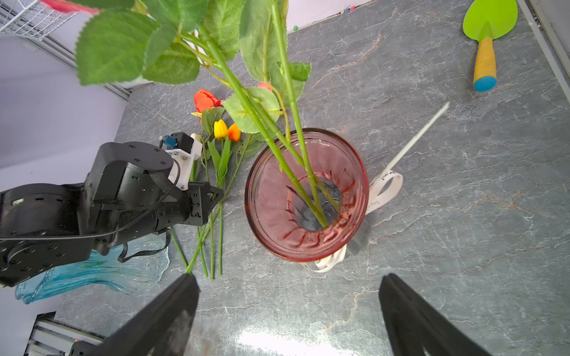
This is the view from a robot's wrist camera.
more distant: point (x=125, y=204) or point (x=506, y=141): point (x=506, y=141)
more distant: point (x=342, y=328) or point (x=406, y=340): point (x=342, y=328)
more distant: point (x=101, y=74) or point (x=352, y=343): point (x=352, y=343)
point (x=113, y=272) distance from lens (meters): 0.365
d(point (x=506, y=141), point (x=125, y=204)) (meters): 0.508
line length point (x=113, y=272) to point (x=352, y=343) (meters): 0.423
